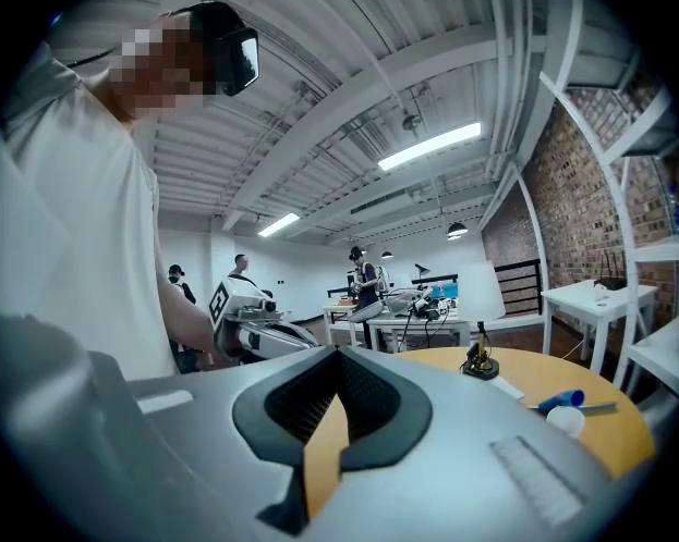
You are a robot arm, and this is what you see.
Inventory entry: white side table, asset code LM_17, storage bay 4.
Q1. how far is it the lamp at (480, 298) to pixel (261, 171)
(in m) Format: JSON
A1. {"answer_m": 2.73}

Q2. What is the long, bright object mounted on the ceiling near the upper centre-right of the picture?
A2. A rectangular ceiling light

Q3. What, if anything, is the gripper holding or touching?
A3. The gripper is touching a flat, tan, pointed piece positioned between its dark jaws.

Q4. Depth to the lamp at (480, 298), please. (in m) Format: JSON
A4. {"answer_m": 0.39}

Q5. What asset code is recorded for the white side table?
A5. The recorded asset code is LM_17.

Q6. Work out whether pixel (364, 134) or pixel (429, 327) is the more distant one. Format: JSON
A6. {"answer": "pixel (364, 134)"}

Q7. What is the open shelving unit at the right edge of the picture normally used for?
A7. Storing or displaying items

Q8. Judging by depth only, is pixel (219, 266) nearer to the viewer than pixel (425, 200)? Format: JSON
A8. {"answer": true}

